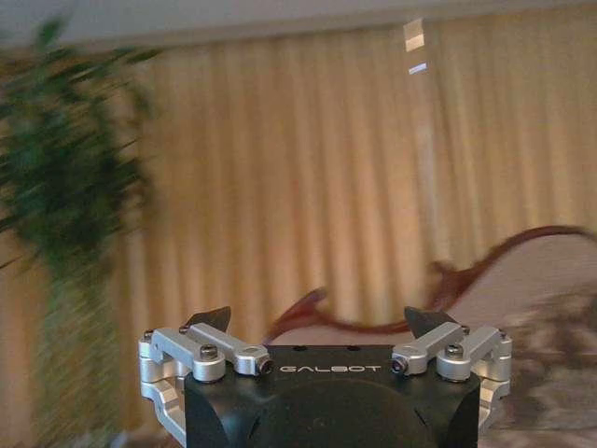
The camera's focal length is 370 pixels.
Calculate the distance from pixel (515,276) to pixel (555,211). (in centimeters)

About 58.9 cm.

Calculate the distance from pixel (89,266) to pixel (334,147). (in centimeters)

About 108.6 cm.

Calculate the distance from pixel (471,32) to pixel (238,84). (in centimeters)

About 108.4 cm.

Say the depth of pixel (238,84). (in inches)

About 65.8 in.

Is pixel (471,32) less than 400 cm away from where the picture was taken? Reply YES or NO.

YES.

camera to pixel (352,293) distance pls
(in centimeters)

About 155.1 cm.

